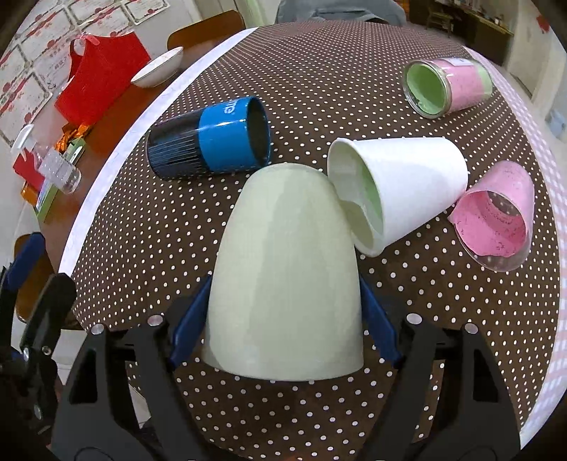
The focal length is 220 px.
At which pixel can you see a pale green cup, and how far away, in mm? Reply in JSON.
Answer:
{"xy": [287, 270], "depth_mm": 79}

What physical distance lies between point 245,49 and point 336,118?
355mm

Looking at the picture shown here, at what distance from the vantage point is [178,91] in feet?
1.118

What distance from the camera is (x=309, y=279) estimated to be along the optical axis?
0.078 m

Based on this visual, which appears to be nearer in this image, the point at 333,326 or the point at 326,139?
the point at 333,326

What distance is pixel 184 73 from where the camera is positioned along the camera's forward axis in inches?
15.13

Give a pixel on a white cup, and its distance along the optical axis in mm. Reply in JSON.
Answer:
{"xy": [397, 188], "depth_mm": 92}

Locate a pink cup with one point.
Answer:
(496, 216)

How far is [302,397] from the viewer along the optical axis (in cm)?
10.8

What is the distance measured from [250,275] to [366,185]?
106mm

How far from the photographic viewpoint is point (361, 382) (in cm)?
10.5

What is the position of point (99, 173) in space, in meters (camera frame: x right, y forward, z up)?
(-0.331, 0.283, 0.082)

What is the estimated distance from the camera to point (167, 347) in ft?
0.201

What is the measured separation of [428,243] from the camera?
5.33 inches

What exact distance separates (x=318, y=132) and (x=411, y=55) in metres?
0.297

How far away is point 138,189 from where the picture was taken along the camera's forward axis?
0.756 feet

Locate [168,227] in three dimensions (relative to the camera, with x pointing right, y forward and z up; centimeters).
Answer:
(-11.1, 19.0, -0.7)

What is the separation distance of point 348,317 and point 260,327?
34 millimetres

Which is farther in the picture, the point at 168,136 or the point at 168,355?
the point at 168,136

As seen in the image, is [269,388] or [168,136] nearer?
[269,388]
